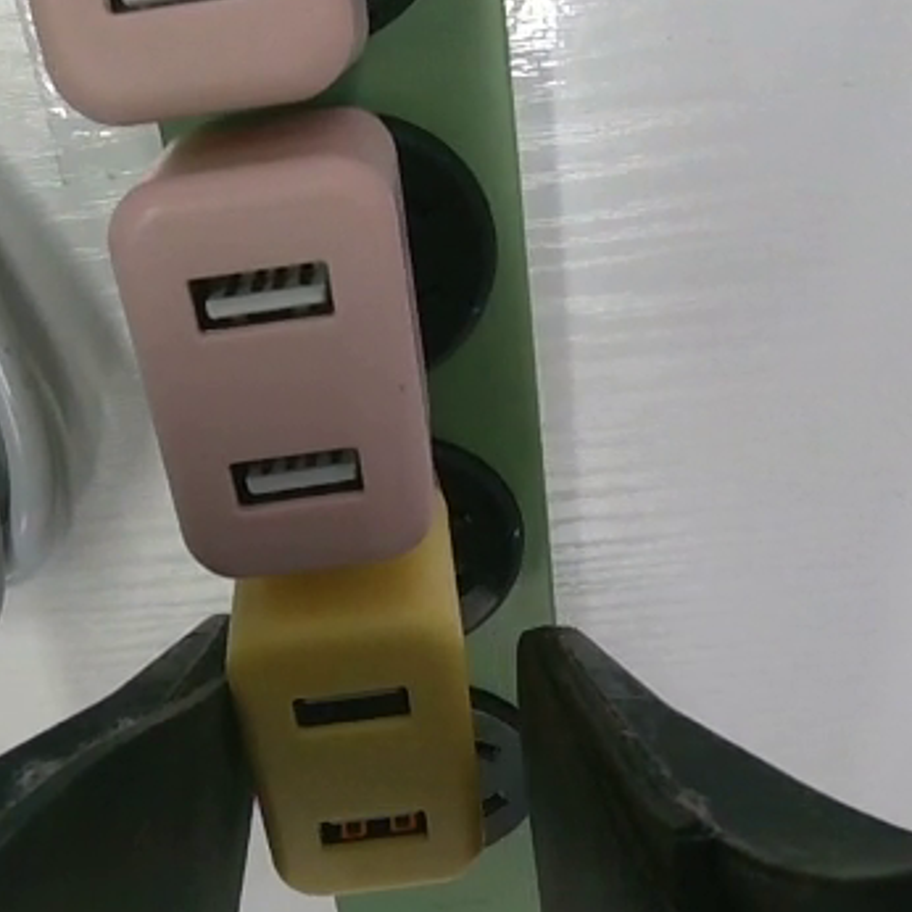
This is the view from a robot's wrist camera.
### For a loop over y counting up from 0 in top-left-origin pixel coordinates, which is reached first, the yellow plug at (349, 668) or the pink adapter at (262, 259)?
the pink adapter

### If one sentence says the pink adapter is not left of centre and another says the pink adapter is not right of centre, which sentence is correct, the second or the first?
the second

### Which half of a mirrored copy of this photo contains the pink adapter, left or right?
right

### Suppose the picture is drawn on a screen starting at its bottom row. Which shows up first, the yellow plug or the pink adapter?
the yellow plug

